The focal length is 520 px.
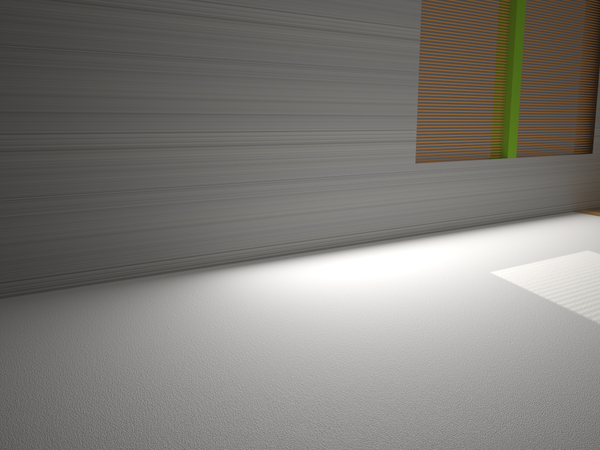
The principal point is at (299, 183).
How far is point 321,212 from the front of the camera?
417 cm

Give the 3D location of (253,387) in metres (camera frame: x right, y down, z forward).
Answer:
(-0.19, 0.82, 2.08)

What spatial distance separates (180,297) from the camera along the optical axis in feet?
10.1

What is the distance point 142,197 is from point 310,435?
6.87 ft

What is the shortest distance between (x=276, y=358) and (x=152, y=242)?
1.50 meters

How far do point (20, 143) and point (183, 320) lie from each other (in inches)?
55.5

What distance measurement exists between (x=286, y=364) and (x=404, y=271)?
159 cm

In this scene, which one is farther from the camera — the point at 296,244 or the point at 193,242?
the point at 296,244

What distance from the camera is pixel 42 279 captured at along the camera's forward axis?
315 centimetres

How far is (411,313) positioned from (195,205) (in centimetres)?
163

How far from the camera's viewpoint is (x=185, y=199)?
3.56m

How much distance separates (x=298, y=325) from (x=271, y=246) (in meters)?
1.30

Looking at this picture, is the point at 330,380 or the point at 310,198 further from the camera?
the point at 310,198

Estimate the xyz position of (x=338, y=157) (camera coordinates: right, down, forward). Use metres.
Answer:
(0.31, -0.21, 4.18)

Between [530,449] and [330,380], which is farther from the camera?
[330,380]

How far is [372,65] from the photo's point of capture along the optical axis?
4256mm

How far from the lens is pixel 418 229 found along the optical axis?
474cm

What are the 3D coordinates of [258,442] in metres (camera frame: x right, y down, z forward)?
(-0.14, 0.87, 1.73)

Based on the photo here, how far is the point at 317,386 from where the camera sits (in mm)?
2094

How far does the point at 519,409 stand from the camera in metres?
1.94

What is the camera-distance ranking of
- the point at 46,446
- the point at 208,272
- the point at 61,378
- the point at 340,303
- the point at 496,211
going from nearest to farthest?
the point at 46,446, the point at 61,378, the point at 340,303, the point at 208,272, the point at 496,211

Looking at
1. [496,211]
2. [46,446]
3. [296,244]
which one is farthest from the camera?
[496,211]

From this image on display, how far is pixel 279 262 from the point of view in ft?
12.6
